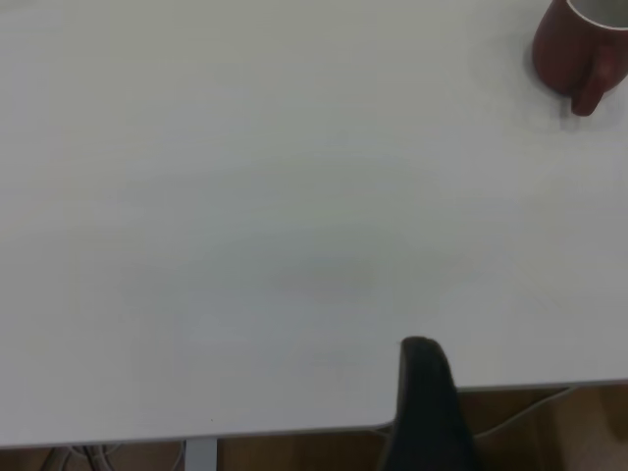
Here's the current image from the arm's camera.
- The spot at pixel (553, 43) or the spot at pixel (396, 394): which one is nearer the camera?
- the spot at pixel (396, 394)
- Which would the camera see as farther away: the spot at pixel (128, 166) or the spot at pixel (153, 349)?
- the spot at pixel (128, 166)
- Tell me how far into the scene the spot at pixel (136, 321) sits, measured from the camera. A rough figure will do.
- about 49 centimetres
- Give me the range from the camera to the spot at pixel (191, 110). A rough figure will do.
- about 58 centimetres
